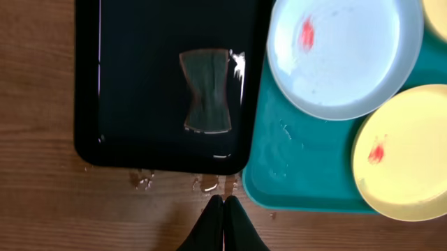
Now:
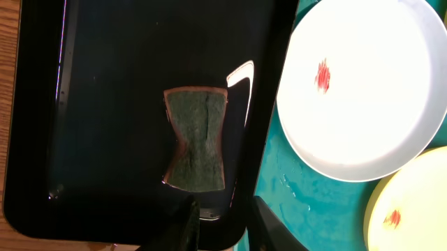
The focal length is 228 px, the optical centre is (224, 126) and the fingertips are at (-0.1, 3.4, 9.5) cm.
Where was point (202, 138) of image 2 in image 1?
[211, 89]
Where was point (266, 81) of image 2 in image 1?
[258, 40]
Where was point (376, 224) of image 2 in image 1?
[360, 157]
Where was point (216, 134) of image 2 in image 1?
[221, 86]
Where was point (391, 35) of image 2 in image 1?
out of view
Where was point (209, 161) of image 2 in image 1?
[217, 107]
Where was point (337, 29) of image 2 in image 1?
out of view
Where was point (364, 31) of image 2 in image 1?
out of view
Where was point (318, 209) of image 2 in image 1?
[310, 147]
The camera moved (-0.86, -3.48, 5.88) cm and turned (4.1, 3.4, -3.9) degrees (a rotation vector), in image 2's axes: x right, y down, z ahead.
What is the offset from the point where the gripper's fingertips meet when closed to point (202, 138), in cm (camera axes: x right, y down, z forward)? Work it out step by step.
Same point in image 1: (211, 89)
Lens distortion: small
With the camera's turn undone = (211, 89) rotated by (-4.1, -3.4, 3.9) degrees = (200, 104)
Shift in y = 104 - 138 = -34 px
Pixels from centre = 104 - 126 = -22 px
Depth = (focal length * move down - pixels from centre * move ahead) / shift = (228 * (-3.48) - (-22) * 5.88) / (-34) = (-793.44 - (-129.36)) / (-34) = -664.08 / (-34) = 19.5 cm
Right of the camera = (x - centre x) * depth / focal length = (202 - 224) * 19.5 / 228 = -1.9 cm
Down from the camera = (y - centre y) * depth / focal length = (138 - 126) * 19.5 / 228 = 1.0 cm
From the fingertips = (right, down, depth) - fingertips = (-1.9, 1.0, 19.5) - (-0.1, 3.4, 9.5) = (-1.8, -2.4, 10.0) cm
If I closed now, would that point be between the fingertips? no
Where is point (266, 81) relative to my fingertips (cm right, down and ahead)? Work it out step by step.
Same point in image 1: (258, 40)
Lens distortion: small
With the camera's turn undone = (258, 40) rotated by (-4.1, -3.4, 3.9) degrees = (249, 61)
Shift in y = 61 - 81 = -20 px
Pixels from centre = 61 - 126 = -65 px
Depth = (focal length * move down - pixels from centre * move ahead) / shift = (228 * (-3.48) - (-65) * 5.88) / (-20) = (-793.44 - (-382.2)) / (-20) = -411.24 / (-20) = 20.6 cm
Right of the camera = (x - centre x) * depth / focal length = (266 - 224) * 20.6 / 228 = 3.8 cm
Down from the camera = (y - centre y) * depth / focal length = (81 - 126) * 20.6 / 228 = -4.1 cm
From the fingertips = (right, down, depth) - fingertips = (3.8, -4.1, 20.6) - (-0.1, 3.4, 9.5) = (3.9, -7.5, 11.1) cm
If I closed now, would that point be between the fingertips? no
